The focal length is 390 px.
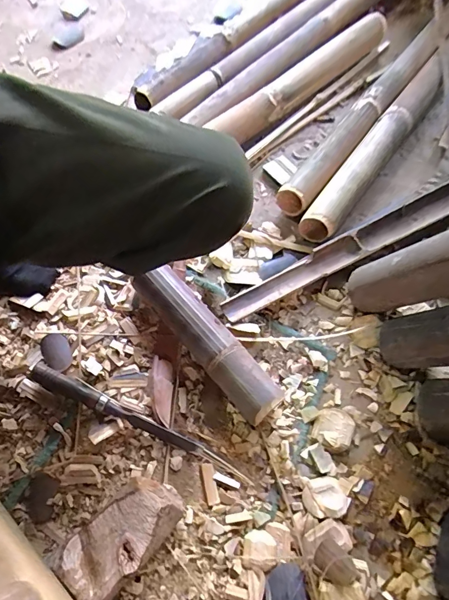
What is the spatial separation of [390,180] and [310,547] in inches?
22.42

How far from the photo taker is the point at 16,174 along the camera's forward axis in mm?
361

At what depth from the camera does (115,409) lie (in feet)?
1.56

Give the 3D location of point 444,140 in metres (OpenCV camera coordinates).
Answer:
(0.359, -0.255, 0.746)

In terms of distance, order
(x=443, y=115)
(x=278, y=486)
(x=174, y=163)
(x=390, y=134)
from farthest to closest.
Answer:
(x=443, y=115) > (x=390, y=134) > (x=278, y=486) > (x=174, y=163)

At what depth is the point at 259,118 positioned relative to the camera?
72.1 centimetres

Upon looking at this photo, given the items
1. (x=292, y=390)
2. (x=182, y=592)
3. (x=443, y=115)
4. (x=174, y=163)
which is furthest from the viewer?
(x=443, y=115)

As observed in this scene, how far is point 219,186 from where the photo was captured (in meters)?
0.34

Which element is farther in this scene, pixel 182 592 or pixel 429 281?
pixel 429 281

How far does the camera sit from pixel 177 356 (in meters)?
0.53

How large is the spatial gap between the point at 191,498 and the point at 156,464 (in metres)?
0.06

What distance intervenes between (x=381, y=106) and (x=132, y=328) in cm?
55.7

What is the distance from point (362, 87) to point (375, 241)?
35.9 centimetres

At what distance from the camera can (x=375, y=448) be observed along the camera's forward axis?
497 millimetres

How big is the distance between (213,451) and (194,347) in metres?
0.14

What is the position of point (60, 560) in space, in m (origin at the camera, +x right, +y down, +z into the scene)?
(-0.172, 0.273, 0.356)

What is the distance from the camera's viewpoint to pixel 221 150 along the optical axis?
35.2 centimetres

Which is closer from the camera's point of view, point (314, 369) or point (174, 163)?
point (174, 163)

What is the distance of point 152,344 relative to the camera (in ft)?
1.77

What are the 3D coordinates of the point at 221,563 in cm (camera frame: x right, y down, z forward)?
(-0.3, 30.2, 41.0)

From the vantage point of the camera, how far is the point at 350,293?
585mm

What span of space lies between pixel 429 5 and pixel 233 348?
0.82 meters

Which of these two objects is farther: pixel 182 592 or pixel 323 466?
pixel 323 466
